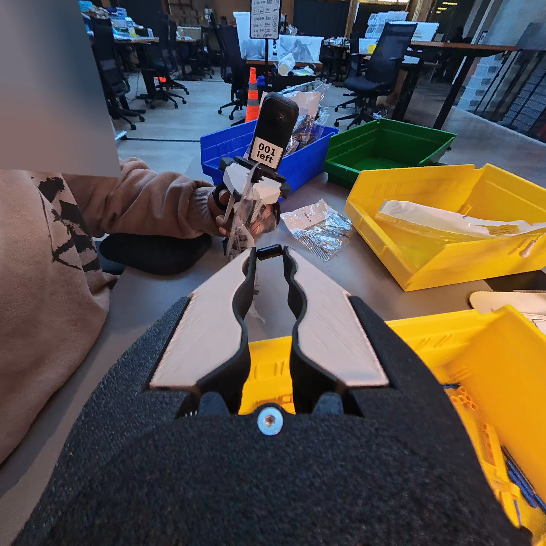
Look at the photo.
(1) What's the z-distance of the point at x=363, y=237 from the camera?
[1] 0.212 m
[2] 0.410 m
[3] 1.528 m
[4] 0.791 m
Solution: 2
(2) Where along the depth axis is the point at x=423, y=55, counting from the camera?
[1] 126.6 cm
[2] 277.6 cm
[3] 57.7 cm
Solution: 2
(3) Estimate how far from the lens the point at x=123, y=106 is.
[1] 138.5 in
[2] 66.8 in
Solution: 1
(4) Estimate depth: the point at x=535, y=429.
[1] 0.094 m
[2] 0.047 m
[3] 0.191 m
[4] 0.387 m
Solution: 3
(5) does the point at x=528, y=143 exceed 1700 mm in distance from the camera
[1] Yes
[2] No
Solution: 1
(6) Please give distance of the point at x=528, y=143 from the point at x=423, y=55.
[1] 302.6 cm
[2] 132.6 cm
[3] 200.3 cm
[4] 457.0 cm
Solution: 3
